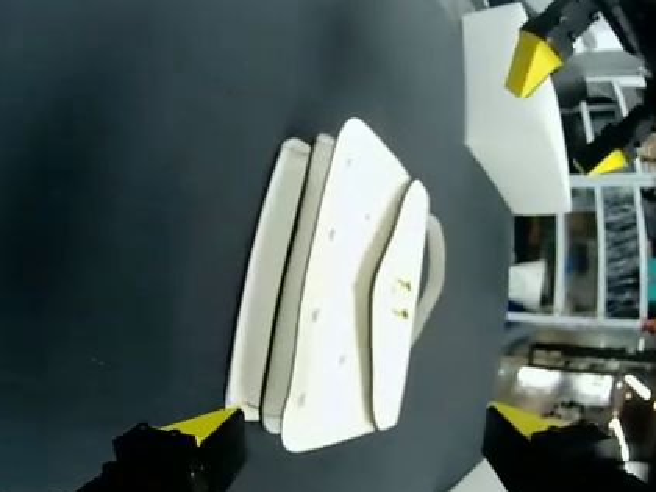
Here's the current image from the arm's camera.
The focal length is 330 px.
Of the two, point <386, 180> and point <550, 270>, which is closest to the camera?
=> point <386, 180>
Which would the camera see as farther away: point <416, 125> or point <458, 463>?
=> point <458, 463>
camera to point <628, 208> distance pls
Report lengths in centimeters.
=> 177.6 cm
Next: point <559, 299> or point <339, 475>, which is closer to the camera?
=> point <339, 475>
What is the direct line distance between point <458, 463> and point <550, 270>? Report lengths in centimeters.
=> 237.2 cm
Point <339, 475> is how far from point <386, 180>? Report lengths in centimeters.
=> 26.1 cm
